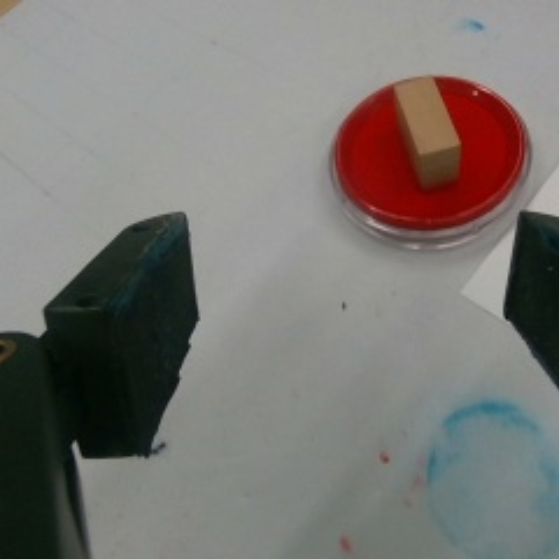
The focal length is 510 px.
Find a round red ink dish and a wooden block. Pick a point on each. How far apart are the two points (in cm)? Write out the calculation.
Round red ink dish: at (434, 217), depth ≈ 18.9 cm
Wooden block: at (429, 138), depth ≈ 17.6 cm
Gap in the image plane ≈ 2.6 cm
Depth gap = 18.9 - 17.6 = 1.3 cm
Straight-line distance = √(gap in the image plane² + depth gap²) = √(2.6² + 1.3²) = 2.9 cm
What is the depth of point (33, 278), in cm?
22.9
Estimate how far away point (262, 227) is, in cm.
21.8
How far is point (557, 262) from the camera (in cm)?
9.5
